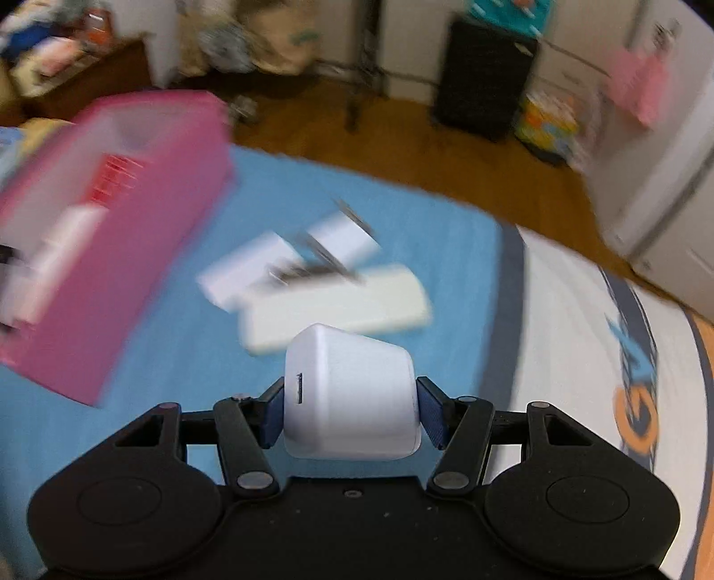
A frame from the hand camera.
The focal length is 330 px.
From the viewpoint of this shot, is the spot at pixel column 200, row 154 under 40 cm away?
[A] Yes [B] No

A

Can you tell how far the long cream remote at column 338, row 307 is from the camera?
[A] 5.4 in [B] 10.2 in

B

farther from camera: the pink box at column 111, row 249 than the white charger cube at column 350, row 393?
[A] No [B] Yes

B

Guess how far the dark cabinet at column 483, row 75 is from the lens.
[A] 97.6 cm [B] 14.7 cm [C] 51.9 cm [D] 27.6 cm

A

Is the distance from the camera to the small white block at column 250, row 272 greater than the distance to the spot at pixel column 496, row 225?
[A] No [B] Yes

A

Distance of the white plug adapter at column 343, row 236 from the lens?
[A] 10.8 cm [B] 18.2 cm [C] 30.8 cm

C

